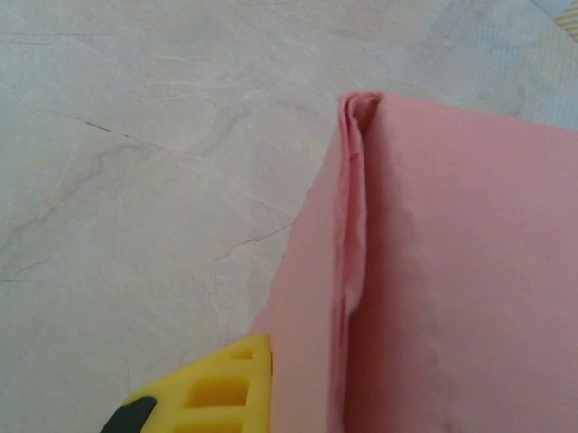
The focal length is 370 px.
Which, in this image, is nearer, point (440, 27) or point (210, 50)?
point (210, 50)

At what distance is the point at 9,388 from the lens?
3.69 inches

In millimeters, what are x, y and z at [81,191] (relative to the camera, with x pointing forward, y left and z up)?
(130, 74, 9)

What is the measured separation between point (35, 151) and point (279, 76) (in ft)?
0.43

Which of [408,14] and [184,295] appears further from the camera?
[408,14]

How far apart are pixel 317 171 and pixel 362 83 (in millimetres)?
92

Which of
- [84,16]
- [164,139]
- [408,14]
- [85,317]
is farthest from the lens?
[408,14]

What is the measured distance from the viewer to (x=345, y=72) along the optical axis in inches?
9.37

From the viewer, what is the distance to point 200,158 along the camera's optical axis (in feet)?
0.52

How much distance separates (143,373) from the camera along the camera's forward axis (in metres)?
0.11

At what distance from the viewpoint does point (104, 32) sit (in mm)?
177

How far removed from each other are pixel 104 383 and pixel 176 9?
0.20m

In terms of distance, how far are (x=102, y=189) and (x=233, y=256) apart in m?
0.05

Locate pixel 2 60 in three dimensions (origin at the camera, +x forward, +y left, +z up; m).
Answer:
(0.147, 0.117, 0.064)

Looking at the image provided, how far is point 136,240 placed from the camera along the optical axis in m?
0.13

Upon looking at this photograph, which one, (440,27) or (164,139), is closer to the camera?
(164,139)

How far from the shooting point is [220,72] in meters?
0.19

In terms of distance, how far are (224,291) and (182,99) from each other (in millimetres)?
96

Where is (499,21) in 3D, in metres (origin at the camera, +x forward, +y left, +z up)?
(0.419, -0.236, 0.219)

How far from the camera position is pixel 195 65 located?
0.619 ft

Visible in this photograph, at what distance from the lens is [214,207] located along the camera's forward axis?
0.483 ft

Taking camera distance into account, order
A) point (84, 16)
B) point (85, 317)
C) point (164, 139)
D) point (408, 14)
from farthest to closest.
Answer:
point (408, 14) > point (84, 16) > point (164, 139) > point (85, 317)

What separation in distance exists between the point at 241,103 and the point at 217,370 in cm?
14.3
